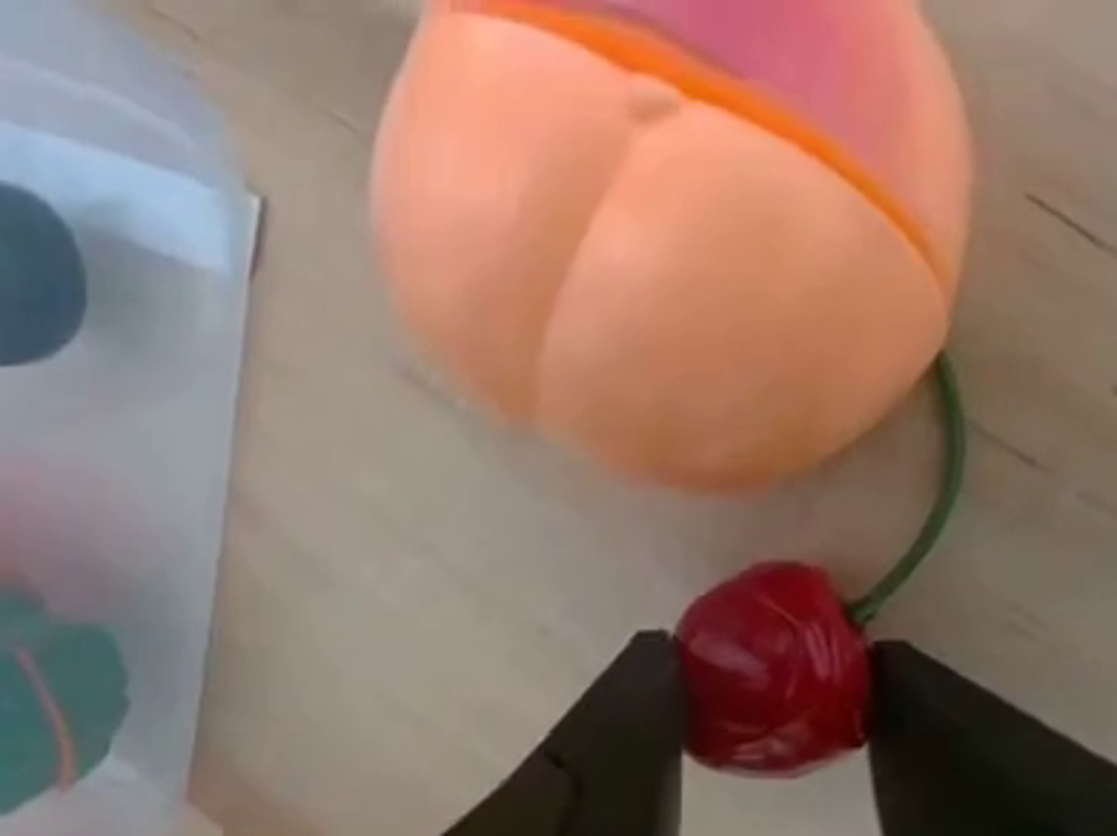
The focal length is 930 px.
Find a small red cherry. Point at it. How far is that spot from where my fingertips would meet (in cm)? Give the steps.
Where the fingertips would meet: at (770, 683), depth ~ 10.9 cm
Small red cherry: at (771, 665), depth ~ 10.1 cm
Forward = object depth - fingertip depth = 10.1 - 10.9 = -0.8 cm
Right of the fingertips ~ -0.1 cm
Down from the fingertips ~ -0.3 cm
Distance = sqrt(forward**2 + right**2 + down**2) = sqrt((-0.8)**2 + (-0.1)**2 + (-0.3)**2) = 0.9 cm
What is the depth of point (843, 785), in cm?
12.2
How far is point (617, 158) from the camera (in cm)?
7.6
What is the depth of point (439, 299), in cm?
8.4
